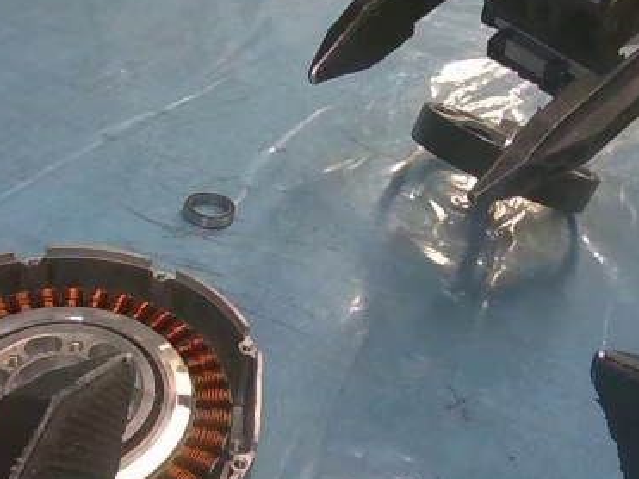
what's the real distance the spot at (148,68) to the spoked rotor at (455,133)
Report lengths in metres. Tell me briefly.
Close to 0.175 meters.
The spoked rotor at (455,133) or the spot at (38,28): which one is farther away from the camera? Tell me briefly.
The spot at (38,28), by depth.
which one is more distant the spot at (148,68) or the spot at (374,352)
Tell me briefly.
the spot at (148,68)
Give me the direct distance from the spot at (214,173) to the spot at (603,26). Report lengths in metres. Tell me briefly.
Roughly 0.153 meters.
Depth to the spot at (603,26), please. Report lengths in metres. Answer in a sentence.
I'd say 0.230 meters.
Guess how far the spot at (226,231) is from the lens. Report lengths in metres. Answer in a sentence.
It's 0.256 meters away.
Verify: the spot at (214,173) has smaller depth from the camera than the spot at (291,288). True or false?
false
